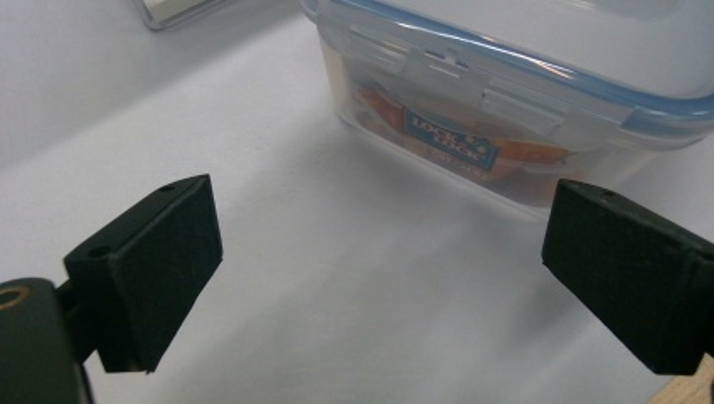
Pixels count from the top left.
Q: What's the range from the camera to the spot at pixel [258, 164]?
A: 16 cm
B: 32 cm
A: A
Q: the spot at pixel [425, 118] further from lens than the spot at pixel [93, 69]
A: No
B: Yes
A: A
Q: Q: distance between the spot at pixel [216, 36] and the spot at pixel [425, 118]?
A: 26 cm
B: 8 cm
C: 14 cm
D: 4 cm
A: C
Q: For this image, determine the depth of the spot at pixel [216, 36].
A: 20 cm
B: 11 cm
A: A
